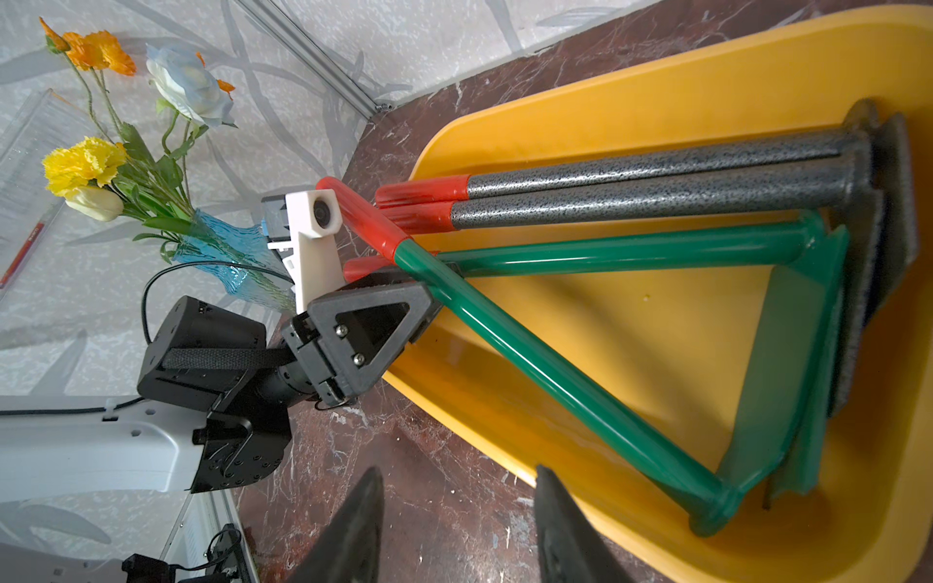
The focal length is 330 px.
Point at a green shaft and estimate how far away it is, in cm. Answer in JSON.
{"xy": [691, 484], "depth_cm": 15.1}
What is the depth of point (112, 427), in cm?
23.5
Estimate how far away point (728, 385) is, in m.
0.188
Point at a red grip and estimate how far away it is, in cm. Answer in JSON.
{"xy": [435, 189], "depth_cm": 29.8}
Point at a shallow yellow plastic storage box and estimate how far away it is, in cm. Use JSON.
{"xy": [656, 333], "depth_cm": 21.9}
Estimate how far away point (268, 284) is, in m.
0.552
